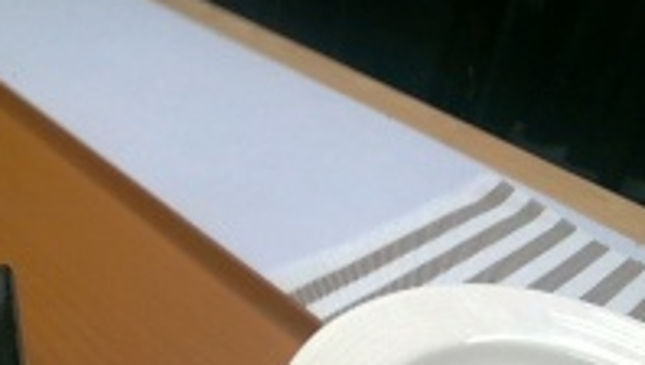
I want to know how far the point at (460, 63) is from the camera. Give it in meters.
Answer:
Depth: 1.772 meters.
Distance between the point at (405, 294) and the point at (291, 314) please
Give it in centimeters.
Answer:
It's about 5.2 centimeters.
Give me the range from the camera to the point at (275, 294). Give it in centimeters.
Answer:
31.7 centimeters.
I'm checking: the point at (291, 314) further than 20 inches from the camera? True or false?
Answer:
False
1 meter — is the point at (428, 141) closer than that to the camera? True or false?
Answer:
True
